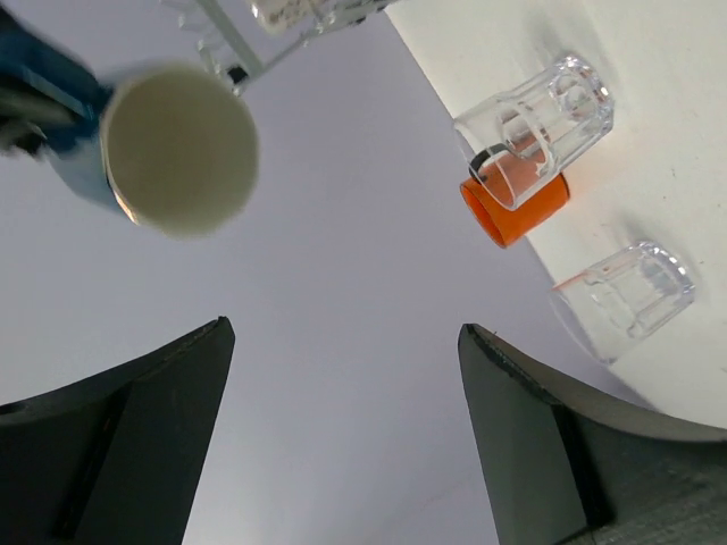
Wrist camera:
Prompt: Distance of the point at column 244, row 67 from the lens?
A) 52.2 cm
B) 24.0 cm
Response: A) 52.2 cm

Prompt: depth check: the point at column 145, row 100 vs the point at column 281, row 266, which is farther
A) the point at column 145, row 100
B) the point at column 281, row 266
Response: B) the point at column 281, row 266

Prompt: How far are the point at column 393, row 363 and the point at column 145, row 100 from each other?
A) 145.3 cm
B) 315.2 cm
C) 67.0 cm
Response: C) 67.0 cm

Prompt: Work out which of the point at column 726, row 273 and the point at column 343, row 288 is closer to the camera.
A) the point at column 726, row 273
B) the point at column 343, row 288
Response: A) the point at column 726, row 273

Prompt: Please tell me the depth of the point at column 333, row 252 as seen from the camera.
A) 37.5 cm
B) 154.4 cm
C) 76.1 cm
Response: C) 76.1 cm

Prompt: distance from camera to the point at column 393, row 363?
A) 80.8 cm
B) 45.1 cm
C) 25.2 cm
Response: A) 80.8 cm

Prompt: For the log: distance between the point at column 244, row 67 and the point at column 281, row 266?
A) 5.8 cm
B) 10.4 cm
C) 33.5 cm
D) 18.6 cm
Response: C) 33.5 cm

